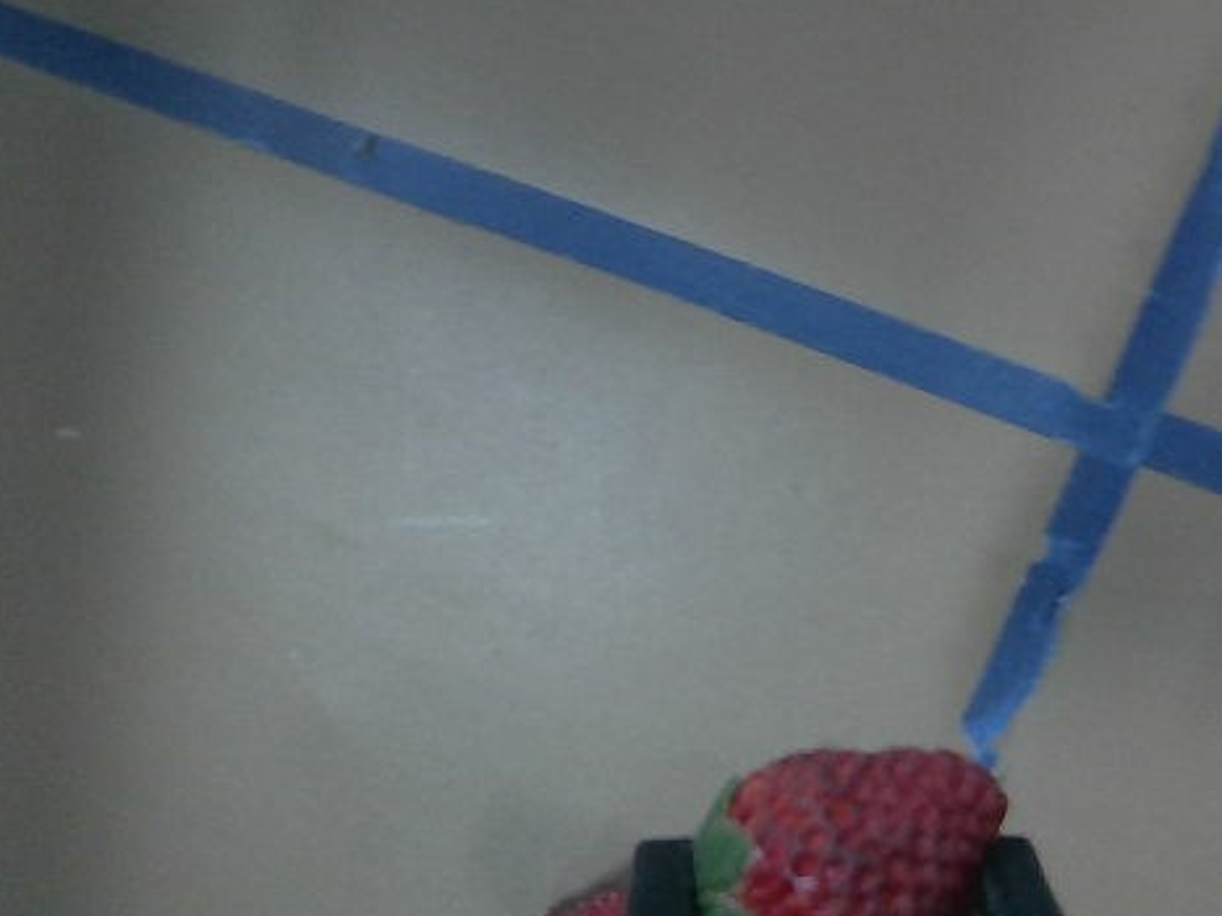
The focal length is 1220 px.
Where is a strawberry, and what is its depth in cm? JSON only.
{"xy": [836, 859], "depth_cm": 13.3}
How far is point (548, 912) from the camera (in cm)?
24.7
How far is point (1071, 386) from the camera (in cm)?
19.7
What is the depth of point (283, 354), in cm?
22.7
